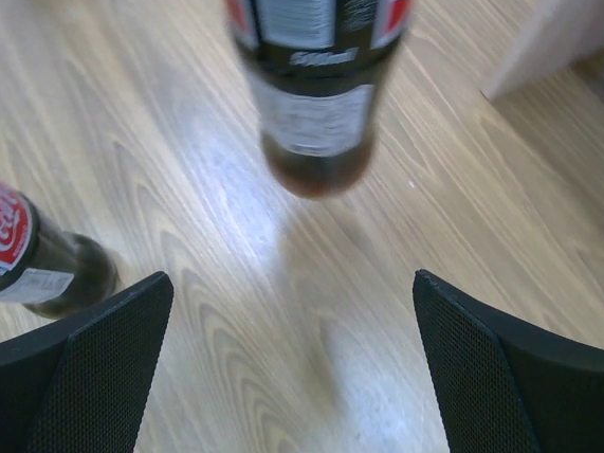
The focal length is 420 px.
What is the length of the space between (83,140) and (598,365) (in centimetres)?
37.4

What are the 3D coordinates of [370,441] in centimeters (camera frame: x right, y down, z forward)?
(4.6, 14.4, 27.6)

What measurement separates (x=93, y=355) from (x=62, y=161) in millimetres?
294

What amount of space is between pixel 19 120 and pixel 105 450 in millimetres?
344

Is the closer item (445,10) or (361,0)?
(361,0)

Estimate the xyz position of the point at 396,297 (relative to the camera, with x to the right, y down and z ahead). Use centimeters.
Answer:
(7.0, 5.3, 30.8)

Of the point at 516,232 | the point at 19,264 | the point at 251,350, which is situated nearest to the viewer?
the point at 19,264

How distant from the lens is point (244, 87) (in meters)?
0.364

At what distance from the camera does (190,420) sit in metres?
0.278

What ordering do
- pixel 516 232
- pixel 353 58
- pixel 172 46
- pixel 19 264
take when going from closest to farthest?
pixel 353 58 < pixel 19 264 < pixel 516 232 < pixel 172 46

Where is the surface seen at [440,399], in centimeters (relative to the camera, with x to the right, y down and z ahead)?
(4.0, 5.0, 11.9)

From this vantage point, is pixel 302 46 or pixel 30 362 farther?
pixel 302 46

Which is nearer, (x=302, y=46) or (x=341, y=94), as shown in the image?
(x=302, y=46)

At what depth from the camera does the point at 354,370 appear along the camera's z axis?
29.0 centimetres

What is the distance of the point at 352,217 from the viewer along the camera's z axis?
0.328 metres

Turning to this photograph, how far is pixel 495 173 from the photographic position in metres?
0.343

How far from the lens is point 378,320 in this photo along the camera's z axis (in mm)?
302

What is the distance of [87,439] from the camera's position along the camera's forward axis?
0.308ft

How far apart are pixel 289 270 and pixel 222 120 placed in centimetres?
14.2

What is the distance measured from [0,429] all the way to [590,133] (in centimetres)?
43.4

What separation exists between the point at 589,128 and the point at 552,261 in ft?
0.441

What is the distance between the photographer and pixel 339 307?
11.99 inches

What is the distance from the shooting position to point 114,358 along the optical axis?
107mm
